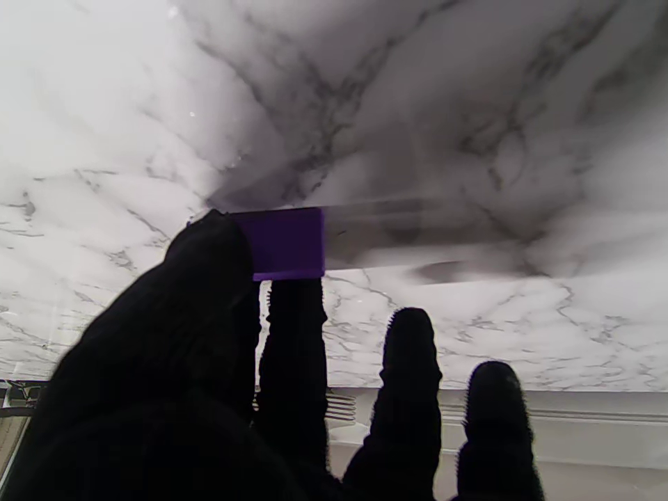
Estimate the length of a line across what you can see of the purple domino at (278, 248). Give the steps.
True size ≈ 2.1 cm
Edges: (276, 210), (281, 280)
Size in pixels = sqrt((281 - 276)^2 + (280 - 210)^2) = 70 px
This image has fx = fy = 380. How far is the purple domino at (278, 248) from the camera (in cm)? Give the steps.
Depth = focal length * true size / size in pixels = 380 * 2.1 / 70 = 11.4 cm
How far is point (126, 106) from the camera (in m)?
0.081
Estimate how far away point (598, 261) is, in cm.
13.7
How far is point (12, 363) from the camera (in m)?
0.433
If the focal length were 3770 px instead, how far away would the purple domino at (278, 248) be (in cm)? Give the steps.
Depth = focal length * true size / size in pixels = 3770 * 2.1 / 70 = 113.1 cm
